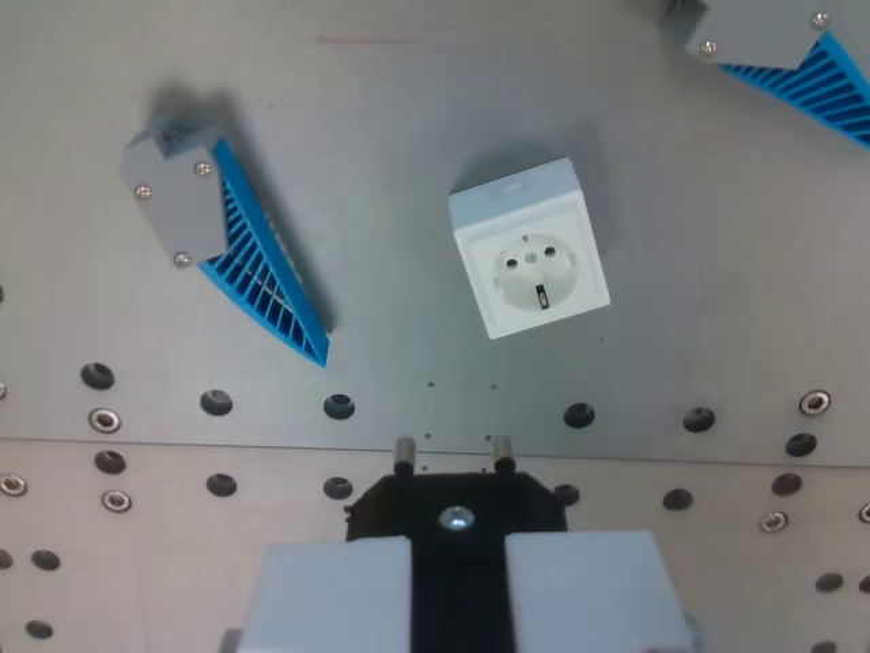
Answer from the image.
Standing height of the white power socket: 5.1 cm
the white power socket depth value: 38.7 cm
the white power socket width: 6.0 cm
